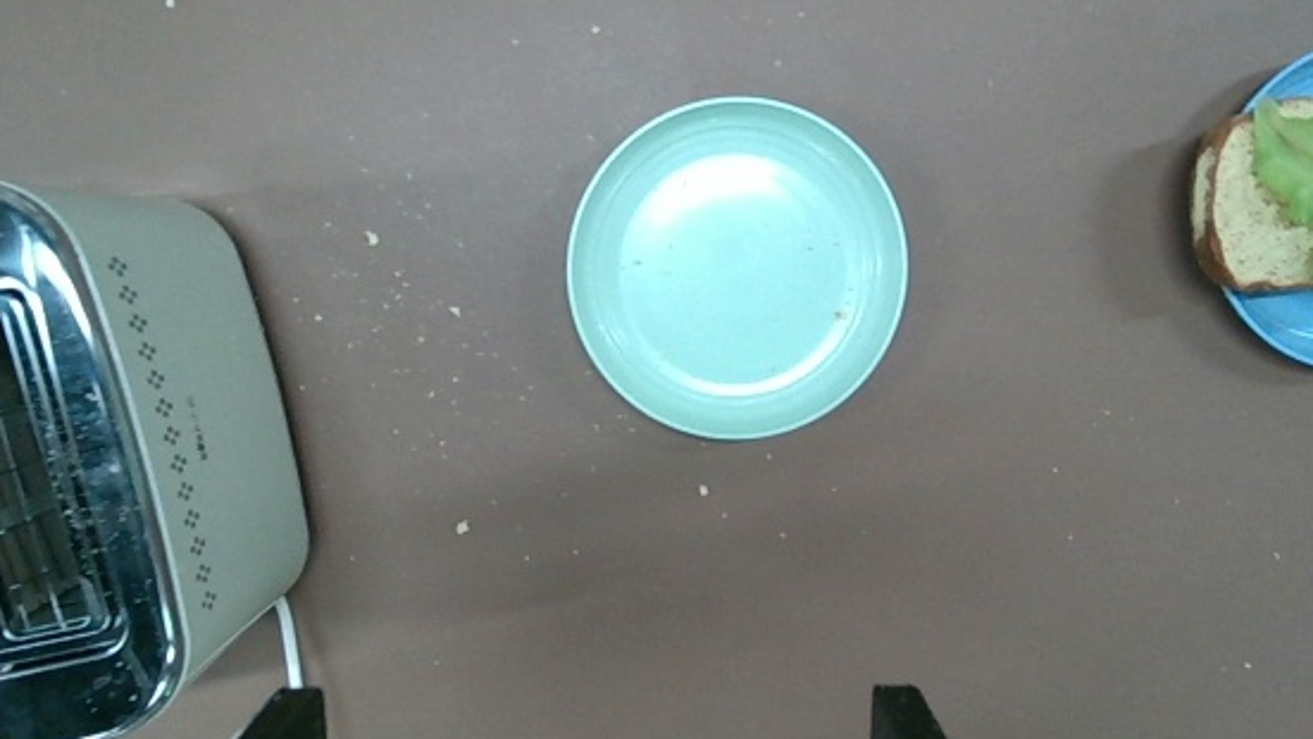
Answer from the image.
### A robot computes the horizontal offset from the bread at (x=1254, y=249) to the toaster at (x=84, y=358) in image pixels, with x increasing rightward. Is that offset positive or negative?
negative

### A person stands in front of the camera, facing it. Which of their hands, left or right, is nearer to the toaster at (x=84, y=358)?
right

